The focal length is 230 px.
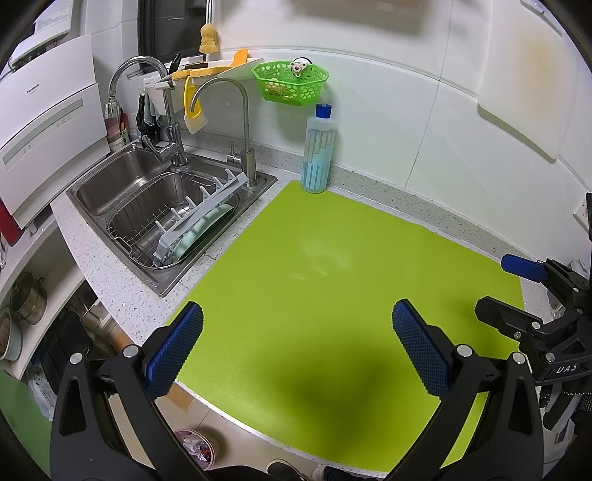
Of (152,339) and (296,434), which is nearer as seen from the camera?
(152,339)

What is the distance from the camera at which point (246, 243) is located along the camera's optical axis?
0.42 m

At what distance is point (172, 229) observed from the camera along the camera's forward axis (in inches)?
12.18

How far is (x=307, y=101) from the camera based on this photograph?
15.35 inches

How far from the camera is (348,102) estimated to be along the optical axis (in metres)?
0.41

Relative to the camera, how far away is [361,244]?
0.44 m

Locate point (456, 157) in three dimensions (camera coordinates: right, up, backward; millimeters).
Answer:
(341, 175, -372)

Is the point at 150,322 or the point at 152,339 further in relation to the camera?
the point at 150,322

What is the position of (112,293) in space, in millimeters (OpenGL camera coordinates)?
(-342, -100, -314)

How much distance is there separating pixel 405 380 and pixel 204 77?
2.013 feet

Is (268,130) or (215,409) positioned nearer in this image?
(215,409)

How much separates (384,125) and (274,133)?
0.932 ft

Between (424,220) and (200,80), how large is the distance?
1.925 ft

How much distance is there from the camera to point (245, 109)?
0.41 metres

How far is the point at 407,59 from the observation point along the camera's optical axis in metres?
0.29

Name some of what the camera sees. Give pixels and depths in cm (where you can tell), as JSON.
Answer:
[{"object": "speckled counter", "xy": [110, 273], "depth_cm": 34.1}, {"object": "small round container", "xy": [195, 450]}]

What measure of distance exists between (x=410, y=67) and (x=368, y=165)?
0.839 feet

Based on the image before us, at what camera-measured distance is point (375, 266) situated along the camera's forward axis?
0.41 m
